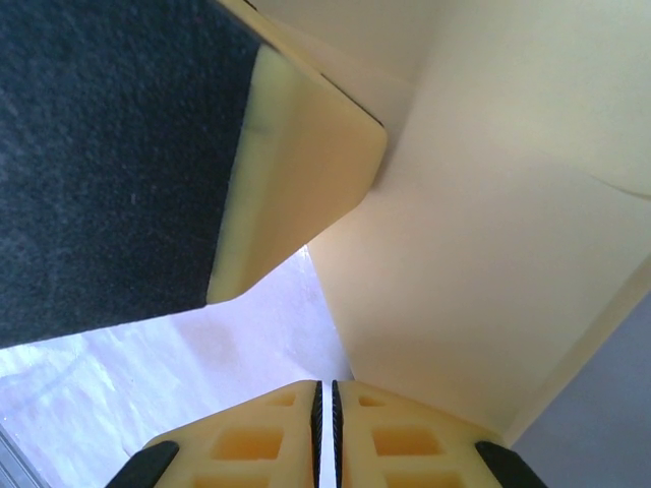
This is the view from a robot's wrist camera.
Which sits in front relative to the camera, the point at (x=590, y=377) or the point at (x=83, y=107)? Tell me briefly.

The point at (x=83, y=107) is nearer the lens.

Camera distance of the sheet near (x=488, y=234) in meters? Tell me briefly.

Estimated at 0.073 m.

Guess how far the point at (x=548, y=298) is from the lens. Measure in meters. Tell me briefly.

Roughly 0.070 m from the viewpoint.

what is distance between the point at (x=558, y=218) and the sheet near (x=488, y=234)
Measure in meters. Tell me briefly.

About 0.012 m.

